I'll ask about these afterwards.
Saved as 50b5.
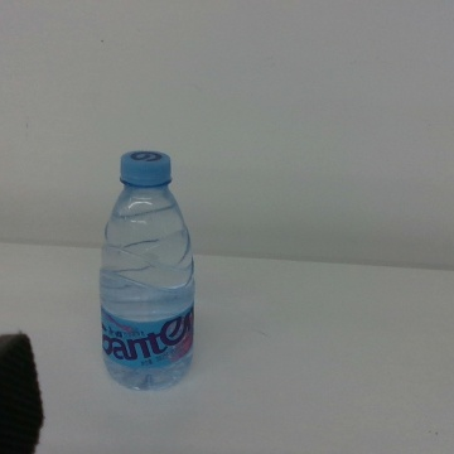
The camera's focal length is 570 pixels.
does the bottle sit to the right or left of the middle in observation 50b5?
left
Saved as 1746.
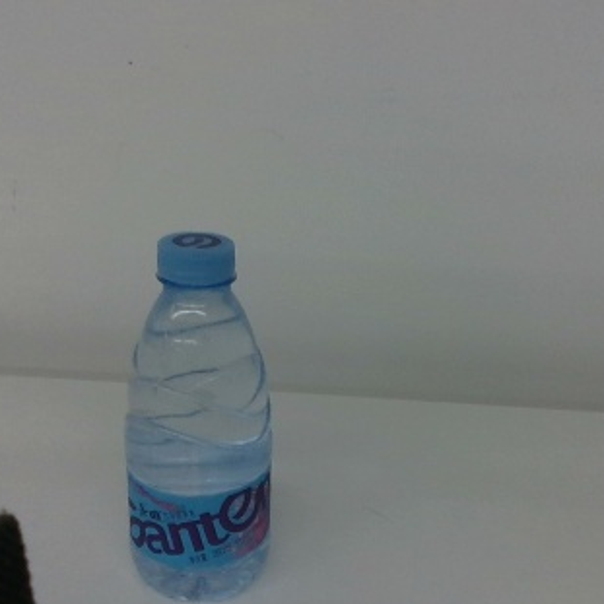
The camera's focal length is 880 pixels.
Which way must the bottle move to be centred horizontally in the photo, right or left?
right
